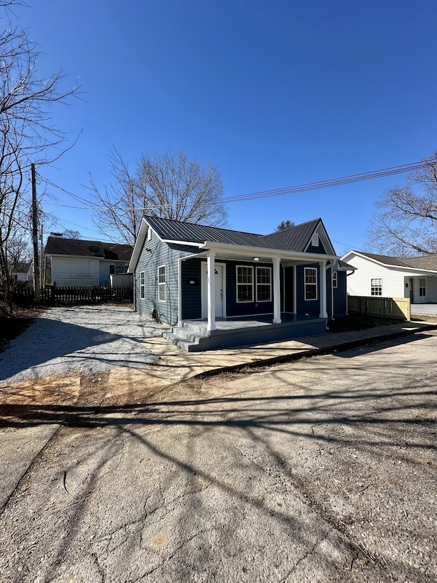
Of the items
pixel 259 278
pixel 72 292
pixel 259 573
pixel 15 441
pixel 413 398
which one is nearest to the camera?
pixel 259 573

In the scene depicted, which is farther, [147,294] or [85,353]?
[147,294]

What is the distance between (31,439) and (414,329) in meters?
13.2

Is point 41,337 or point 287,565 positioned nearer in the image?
point 287,565

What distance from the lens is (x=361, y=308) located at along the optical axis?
16.5 m

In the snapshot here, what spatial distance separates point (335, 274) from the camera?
14500 mm

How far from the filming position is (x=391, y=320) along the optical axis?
1377 centimetres

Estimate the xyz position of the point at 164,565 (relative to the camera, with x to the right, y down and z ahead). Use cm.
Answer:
(-33, 164, 155)

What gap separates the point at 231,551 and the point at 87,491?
1.33 meters

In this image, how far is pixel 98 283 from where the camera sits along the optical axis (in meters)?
24.7

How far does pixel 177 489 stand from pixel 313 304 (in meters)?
11.7

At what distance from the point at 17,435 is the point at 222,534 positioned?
288cm

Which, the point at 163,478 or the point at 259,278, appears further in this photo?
the point at 259,278

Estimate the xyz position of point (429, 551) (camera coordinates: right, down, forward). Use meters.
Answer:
(1.32, 1.62, 1.62)

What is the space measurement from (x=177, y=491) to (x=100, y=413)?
2052mm

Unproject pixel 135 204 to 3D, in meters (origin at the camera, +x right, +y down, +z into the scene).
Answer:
(-7.44, -7.84, 23.23)

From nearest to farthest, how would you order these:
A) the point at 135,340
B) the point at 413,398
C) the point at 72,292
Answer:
1. the point at 413,398
2. the point at 135,340
3. the point at 72,292

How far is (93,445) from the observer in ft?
9.58

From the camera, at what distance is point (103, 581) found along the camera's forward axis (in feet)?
4.83

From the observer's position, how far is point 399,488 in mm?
2166

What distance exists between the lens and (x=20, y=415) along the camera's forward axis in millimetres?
3668

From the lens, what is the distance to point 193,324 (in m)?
8.38

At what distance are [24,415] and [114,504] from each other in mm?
2481
